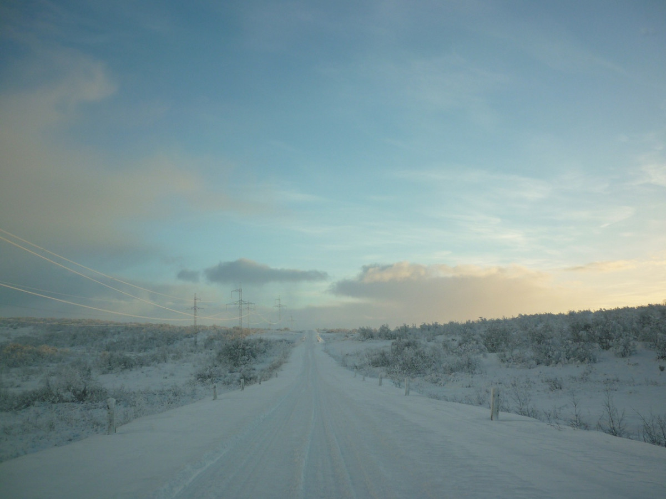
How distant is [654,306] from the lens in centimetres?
2680

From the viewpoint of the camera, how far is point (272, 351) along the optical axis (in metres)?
57.6

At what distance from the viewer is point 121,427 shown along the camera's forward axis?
459 inches

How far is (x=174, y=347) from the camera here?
50.3 m

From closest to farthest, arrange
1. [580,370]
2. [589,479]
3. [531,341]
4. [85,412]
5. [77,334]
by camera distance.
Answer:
[589,479] < [85,412] < [580,370] < [531,341] < [77,334]

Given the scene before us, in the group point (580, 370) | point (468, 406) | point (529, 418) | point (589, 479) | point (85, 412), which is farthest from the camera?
point (580, 370)

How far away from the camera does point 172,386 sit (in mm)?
24922

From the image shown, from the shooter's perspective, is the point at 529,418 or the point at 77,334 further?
the point at 77,334

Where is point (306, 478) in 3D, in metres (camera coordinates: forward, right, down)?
(6.23, -0.44, 3.78)

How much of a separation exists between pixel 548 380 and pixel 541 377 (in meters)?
1.33

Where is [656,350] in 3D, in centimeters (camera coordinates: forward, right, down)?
(1877, 1611, 502)

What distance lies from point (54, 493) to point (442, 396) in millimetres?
15610

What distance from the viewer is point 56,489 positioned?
19.8ft

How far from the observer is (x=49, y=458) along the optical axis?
26.4 feet

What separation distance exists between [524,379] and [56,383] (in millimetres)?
24636

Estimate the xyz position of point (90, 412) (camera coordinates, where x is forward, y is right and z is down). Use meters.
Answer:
(16.41, -10.58, 7.09)

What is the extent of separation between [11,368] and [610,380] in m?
36.3

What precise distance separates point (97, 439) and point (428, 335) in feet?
124

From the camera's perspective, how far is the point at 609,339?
72.7ft

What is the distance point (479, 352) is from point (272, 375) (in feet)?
54.5

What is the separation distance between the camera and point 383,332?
6025cm

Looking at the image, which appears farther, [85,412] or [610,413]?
[85,412]

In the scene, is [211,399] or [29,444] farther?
[211,399]
